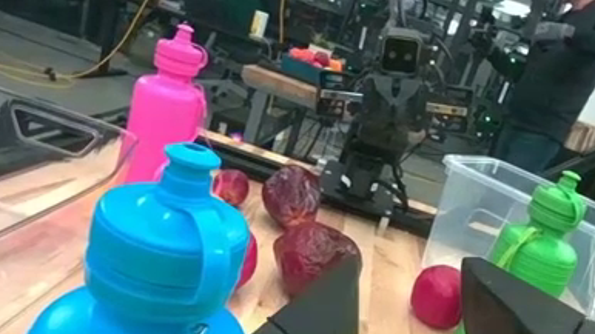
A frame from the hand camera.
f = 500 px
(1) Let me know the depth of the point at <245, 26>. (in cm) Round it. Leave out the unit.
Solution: 466
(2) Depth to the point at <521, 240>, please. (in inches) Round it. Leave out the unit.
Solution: 16
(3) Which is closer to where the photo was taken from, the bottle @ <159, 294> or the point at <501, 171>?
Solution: bottle @ <159, 294>
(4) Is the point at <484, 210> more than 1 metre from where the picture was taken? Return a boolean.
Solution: false
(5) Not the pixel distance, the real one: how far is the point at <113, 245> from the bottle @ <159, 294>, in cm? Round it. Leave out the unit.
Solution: 2
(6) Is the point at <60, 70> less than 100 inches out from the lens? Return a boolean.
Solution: false
